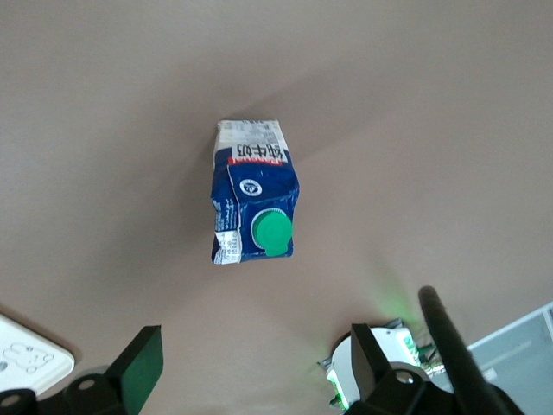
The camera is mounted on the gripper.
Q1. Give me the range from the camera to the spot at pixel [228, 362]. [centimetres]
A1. 63.6 cm

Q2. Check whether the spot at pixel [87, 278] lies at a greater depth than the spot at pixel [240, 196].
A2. yep

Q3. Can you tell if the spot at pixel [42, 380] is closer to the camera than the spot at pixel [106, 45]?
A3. nope

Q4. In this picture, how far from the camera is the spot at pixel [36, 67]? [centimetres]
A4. 36.0 cm

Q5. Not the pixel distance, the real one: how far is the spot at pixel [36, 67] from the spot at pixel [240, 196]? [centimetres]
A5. 29.2 cm

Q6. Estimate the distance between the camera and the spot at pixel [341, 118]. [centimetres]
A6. 43.7 cm

